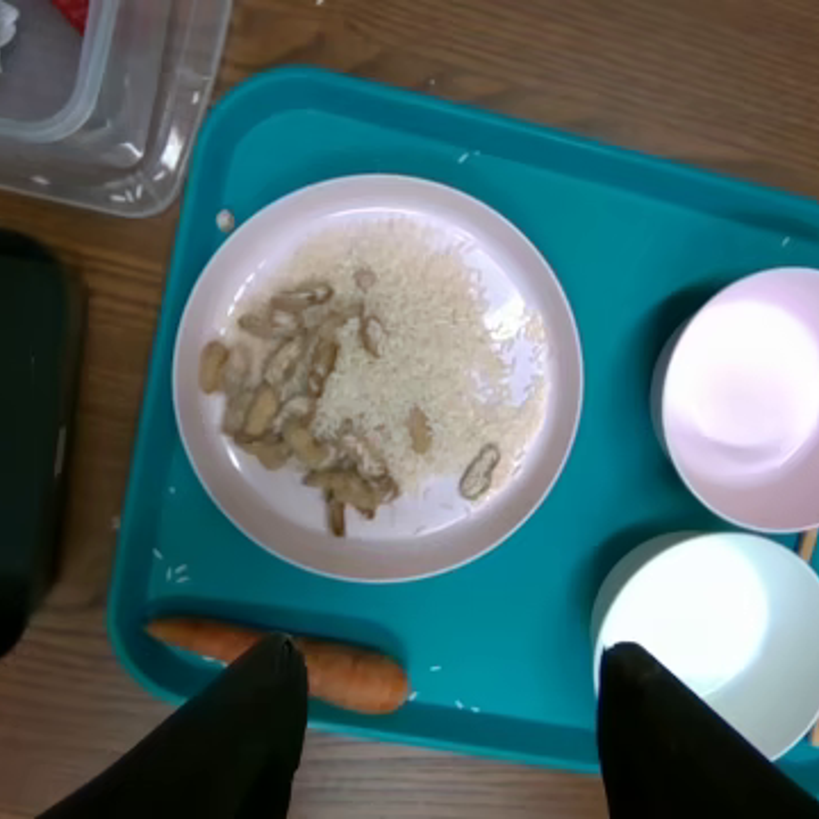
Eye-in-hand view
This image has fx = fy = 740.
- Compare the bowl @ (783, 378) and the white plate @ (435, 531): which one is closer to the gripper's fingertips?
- the white plate
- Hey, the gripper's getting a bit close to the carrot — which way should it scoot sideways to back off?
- right
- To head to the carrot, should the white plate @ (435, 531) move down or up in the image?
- down
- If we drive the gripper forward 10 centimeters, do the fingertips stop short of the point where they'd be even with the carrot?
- yes
